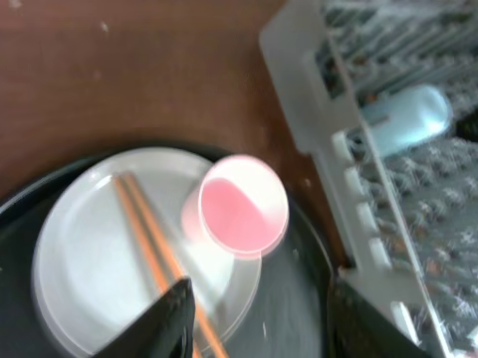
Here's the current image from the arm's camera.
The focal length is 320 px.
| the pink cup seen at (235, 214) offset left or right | 2.4 cm to the left |
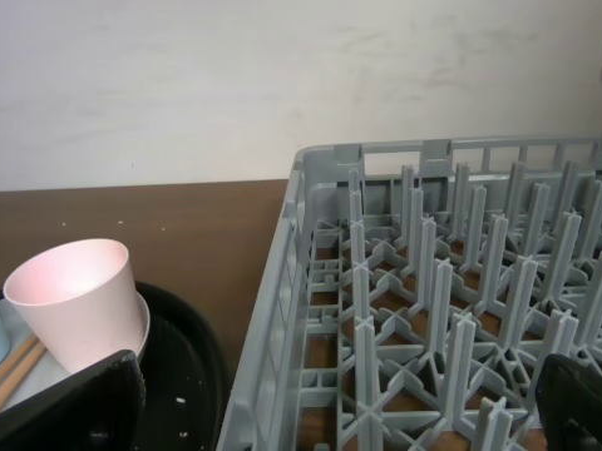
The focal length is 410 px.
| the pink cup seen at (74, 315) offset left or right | 16.8 cm to the left |
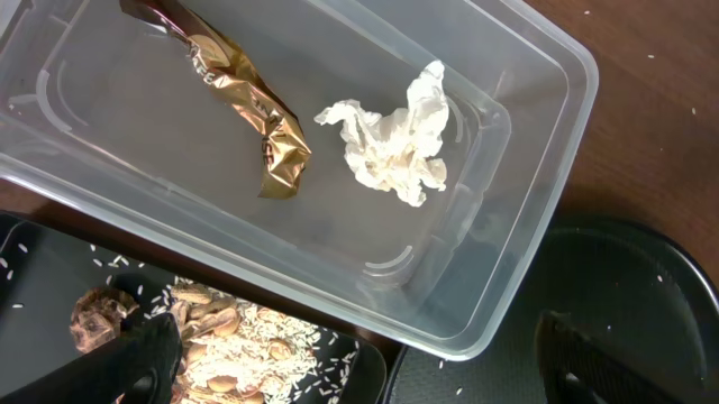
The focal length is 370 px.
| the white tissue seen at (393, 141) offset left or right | 2.3 cm to the right |
